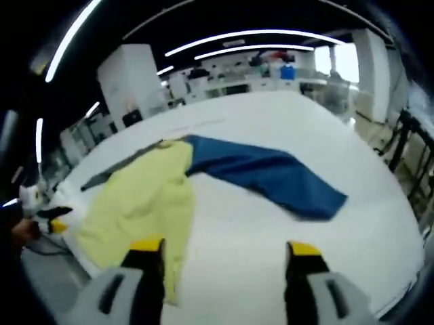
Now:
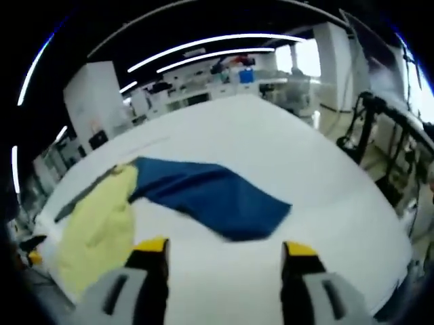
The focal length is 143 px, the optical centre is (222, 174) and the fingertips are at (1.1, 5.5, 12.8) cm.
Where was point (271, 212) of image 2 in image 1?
[330, 200]
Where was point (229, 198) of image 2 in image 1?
[297, 182]
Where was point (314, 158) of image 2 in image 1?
[360, 161]
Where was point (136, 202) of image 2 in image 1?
[195, 176]
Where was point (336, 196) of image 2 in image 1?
[380, 197]
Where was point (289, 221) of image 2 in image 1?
[345, 210]
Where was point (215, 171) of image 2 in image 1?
[281, 157]
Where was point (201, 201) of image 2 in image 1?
[272, 182]
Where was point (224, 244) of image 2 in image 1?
[294, 223]
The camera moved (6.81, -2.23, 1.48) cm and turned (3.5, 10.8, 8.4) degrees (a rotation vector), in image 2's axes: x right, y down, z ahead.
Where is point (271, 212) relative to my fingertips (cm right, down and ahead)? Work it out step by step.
Match in image 1: (330, 200)
Lens distortion: too large to triangulate
Depth by eye ~ 17.1 cm
Right of the camera ~ 6.3 cm
Down from the camera ~ 4.9 cm
From the fingertips = (right, down, depth) - fingertips = (6.3, 4.9, 17.1) - (1.1, 5.5, 12.8) = (5.2, -0.6, 4.3) cm
Is that point where the fingertips would close? no
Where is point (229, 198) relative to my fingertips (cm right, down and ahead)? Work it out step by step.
Match in image 1: (297, 182)
Lens distortion: too large to triangulate
Depth by eye ~ 20.4 cm
Right of the camera = (x - centre x) * depth / focal length = (229 - 222) * 20.4 / 143 = 1.0 cm
Down from the camera = (y - centre y) * depth / focal length = (198 - 174) * 20.4 / 143 = 3.4 cm
From the fingertips = (right, down, depth) - fingertips = (1.0, 3.4, 20.4) - (1.1, 5.5, 12.8) = (-0.1, -2.1, 7.6) cm
Is that point where the fingertips would close? no
